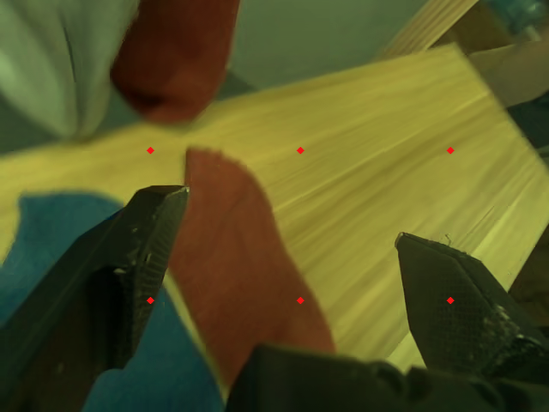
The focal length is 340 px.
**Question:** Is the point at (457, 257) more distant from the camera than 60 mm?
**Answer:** Yes

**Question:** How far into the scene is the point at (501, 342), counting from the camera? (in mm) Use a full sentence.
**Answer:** The distance from the camera to the point at (501, 342) is 64 mm.

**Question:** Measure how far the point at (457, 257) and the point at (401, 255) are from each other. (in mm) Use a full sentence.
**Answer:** Taking depth into account, the point at (457, 257) and the point at (401, 255) are 26 mm apart.

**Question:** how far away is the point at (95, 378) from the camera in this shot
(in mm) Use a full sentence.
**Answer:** In camera coordinates, the point at (95, 378) has a depth of 66 mm.

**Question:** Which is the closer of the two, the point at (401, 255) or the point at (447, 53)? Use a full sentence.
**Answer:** Of the point at (401, 255) and the point at (447, 53), the shallower in depth is the point at (401, 255).

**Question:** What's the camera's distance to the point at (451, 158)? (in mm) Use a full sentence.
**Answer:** The z-distance from the camera to the point at (451, 158) is 404 mm.

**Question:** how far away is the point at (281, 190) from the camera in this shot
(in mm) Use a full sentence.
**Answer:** The point at (281, 190) lies at roughly 295 mm from the camera.

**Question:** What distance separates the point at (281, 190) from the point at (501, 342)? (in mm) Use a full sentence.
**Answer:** From the point at (281, 190) to the point at (501, 342) it is 237 mm.

